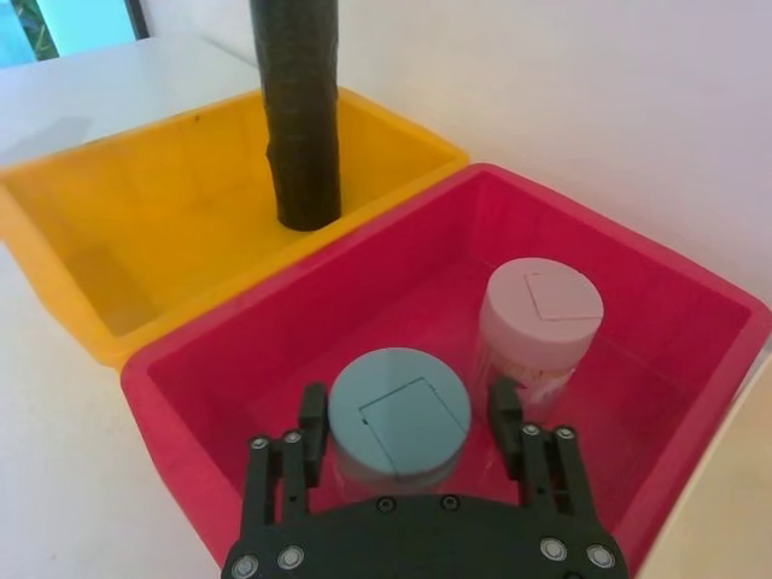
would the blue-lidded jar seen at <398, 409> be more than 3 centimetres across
yes
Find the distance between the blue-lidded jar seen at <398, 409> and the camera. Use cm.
16.3 centimetres
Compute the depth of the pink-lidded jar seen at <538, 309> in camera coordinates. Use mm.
202 millimetres
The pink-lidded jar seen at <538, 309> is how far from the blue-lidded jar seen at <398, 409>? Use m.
0.079 metres
